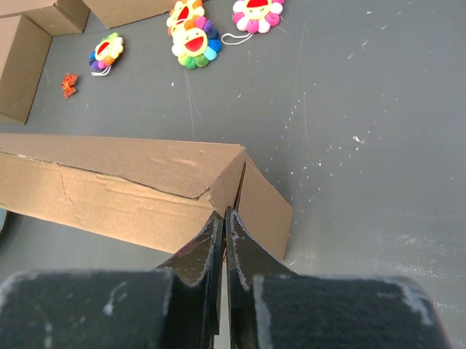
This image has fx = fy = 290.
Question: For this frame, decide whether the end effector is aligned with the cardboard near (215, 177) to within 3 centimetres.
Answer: yep

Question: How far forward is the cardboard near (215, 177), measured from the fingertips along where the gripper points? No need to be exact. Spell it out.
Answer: one centimetre

